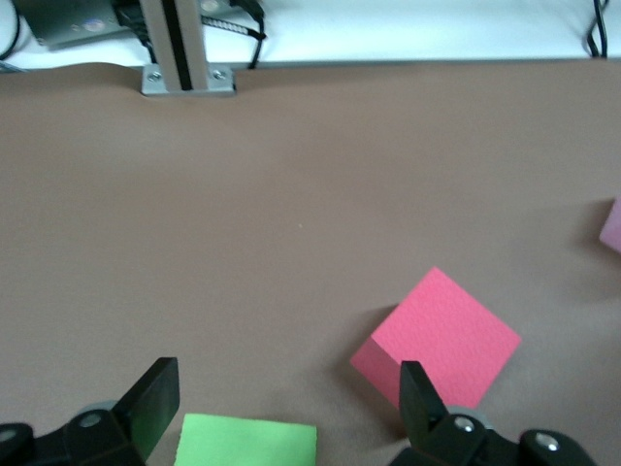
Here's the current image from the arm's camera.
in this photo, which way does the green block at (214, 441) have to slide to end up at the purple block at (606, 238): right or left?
right
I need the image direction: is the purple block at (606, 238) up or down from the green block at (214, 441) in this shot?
up
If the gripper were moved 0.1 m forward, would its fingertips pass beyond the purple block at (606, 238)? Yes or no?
no
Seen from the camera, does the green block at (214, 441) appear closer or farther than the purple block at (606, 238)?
closer
